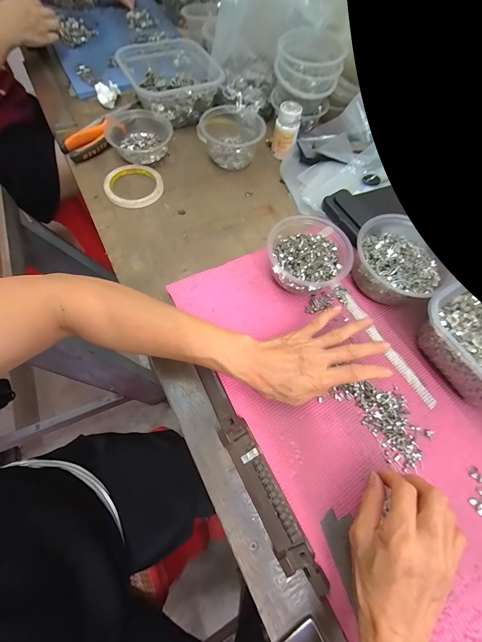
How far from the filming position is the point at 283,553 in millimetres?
268

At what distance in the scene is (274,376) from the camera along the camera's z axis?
29.2cm

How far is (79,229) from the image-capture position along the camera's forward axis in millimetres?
959

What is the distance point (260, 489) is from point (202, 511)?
25.7 centimetres

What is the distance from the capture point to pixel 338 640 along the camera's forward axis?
0.257 meters

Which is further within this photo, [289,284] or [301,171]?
[301,171]

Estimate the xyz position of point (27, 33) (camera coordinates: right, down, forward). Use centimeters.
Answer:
(-42.3, -57.1, 53.4)

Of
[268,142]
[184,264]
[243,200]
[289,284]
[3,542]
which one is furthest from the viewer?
[268,142]

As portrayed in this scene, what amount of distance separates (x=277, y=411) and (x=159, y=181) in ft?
1.428

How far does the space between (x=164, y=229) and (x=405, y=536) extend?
1.543 ft

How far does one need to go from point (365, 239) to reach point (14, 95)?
91.2 centimetres

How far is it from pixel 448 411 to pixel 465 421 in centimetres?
2.2

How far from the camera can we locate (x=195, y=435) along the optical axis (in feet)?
1.066

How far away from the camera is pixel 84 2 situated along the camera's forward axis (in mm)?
697

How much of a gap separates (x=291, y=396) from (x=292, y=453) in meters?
0.071

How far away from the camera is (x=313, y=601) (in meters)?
0.268

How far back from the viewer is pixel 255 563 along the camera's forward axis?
27.7 cm

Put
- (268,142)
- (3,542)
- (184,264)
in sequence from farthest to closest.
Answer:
(268,142), (184,264), (3,542)

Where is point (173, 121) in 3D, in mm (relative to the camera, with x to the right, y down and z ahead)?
(-134, -395, 532)

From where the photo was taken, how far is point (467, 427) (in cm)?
33.8

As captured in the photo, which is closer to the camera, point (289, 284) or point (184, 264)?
point (289, 284)

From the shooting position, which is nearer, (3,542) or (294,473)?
(3,542)

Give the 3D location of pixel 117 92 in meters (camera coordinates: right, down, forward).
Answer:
(-0.259, -0.478, 0.564)
